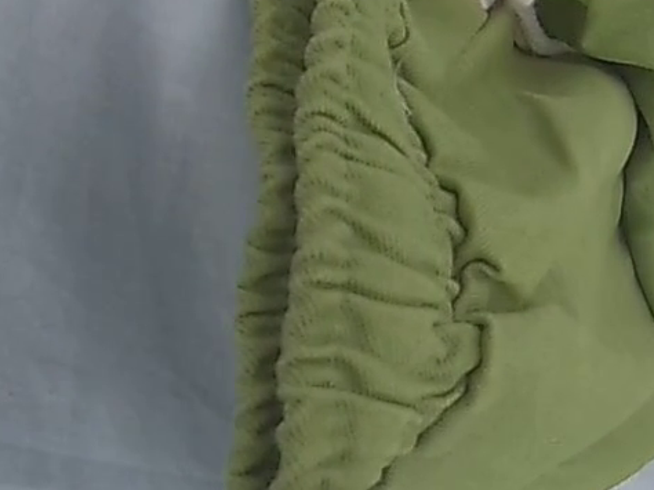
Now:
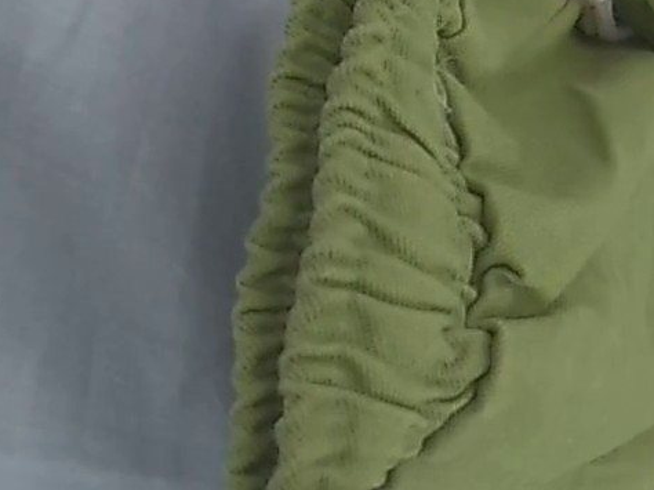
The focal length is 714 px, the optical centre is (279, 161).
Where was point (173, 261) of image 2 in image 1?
[60, 287]
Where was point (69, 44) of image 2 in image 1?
out of view
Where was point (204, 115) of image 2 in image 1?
[93, 146]
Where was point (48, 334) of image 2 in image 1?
out of view
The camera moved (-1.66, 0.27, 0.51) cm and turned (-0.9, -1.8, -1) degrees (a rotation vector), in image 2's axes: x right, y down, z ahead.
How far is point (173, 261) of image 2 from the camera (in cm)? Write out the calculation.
Match in image 1: (60, 287)
Lens distortion: too large to triangulate
Depth: about 11.4 cm
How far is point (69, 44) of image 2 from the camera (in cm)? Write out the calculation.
Match in image 1: out of view, so can't triangulate
Depth: about 10.5 cm
